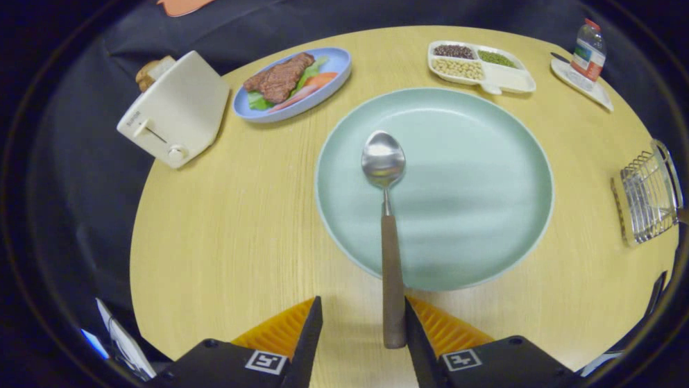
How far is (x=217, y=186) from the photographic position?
10.48 inches

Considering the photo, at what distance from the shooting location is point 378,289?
158 millimetres

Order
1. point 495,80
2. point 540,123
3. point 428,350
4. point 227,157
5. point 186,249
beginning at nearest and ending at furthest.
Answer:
point 428,350
point 540,123
point 495,80
point 186,249
point 227,157

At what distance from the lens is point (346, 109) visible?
26.1cm

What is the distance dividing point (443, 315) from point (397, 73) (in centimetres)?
33.2

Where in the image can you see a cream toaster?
(174, 112)

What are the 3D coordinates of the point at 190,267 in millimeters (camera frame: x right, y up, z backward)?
(-205, -105, -225)

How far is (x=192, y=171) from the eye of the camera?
303 millimetres

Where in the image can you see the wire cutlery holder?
[647,196]

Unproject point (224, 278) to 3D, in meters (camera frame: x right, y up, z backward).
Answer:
(-0.134, -0.103, -0.202)

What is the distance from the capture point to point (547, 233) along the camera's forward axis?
13.0 cm

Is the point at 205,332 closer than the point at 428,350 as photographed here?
No

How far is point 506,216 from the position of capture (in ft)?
0.475

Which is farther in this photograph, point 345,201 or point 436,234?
point 345,201

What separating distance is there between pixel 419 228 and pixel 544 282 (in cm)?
12.9

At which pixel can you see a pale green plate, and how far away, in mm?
(470, 178), 171 mm

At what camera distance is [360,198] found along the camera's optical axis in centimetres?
18.9

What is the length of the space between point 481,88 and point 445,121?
106mm

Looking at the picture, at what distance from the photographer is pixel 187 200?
10.98 inches

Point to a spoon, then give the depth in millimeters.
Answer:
[389, 227], 155 millimeters

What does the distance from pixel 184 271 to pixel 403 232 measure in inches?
11.22

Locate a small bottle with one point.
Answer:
(589, 50)
